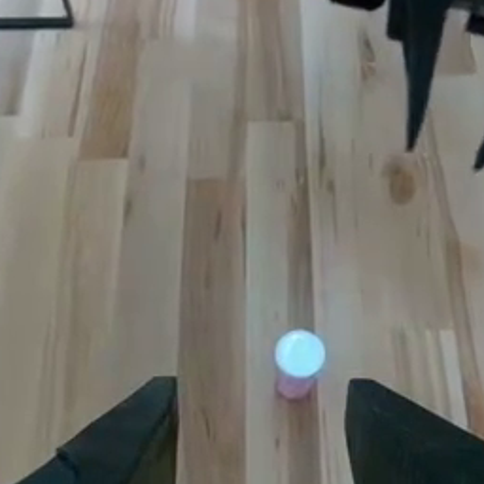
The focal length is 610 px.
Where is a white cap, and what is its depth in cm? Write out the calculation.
Pixel: (299, 354)
Edges: (275, 354), (324, 354)
Apparent size = 324 − 275 = 49 px
Actual size ≈ 2.6 cm
Distance from the camera = focal length × actual size / apparent size = 610 × 2.6 / 49 = 32.4 cm
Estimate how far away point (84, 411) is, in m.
0.380
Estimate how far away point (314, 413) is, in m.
0.371
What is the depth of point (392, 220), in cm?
41.9
